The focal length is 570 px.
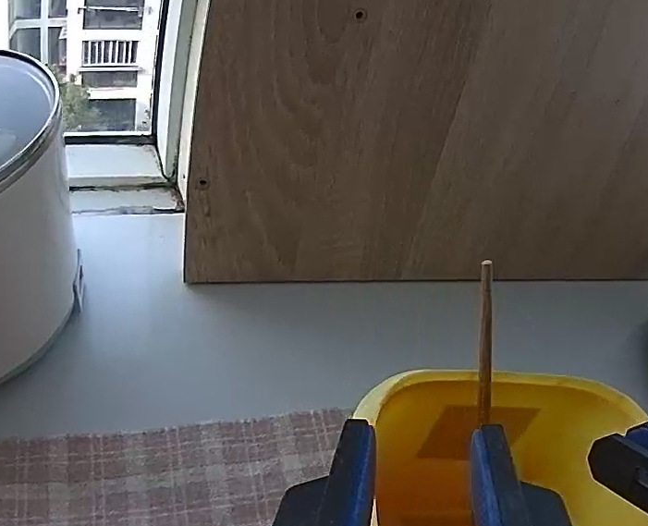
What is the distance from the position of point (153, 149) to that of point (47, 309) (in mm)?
203

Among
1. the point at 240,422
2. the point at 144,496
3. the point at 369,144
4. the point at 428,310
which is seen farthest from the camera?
the point at 428,310

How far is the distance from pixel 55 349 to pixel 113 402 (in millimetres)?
58

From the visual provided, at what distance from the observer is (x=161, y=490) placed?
30.1cm

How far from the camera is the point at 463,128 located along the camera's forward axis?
385 mm

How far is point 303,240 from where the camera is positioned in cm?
41.7

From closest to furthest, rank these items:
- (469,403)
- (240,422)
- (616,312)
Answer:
(469,403)
(240,422)
(616,312)

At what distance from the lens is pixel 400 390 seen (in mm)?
218

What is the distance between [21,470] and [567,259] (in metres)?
0.476

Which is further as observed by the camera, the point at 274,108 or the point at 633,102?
the point at 633,102

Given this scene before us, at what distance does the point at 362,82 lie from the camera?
34.9 centimetres

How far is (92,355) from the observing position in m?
0.354

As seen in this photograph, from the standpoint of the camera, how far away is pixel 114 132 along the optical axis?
47.2 centimetres

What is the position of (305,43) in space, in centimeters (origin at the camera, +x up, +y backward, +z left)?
(13.1, -32.4, 1.4)

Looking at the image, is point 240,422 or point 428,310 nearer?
point 240,422

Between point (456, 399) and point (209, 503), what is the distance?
160 mm

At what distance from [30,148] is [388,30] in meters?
0.217

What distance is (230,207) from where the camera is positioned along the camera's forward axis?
384mm

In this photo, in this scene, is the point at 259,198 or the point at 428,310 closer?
the point at 259,198

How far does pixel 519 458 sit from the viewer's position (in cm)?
27.5

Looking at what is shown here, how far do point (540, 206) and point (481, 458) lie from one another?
1.270 feet

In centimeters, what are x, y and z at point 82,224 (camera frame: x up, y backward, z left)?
(3.3, -43.4, 19.7)

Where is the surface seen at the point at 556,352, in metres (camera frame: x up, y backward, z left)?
(-0.075, -0.445, -0.194)
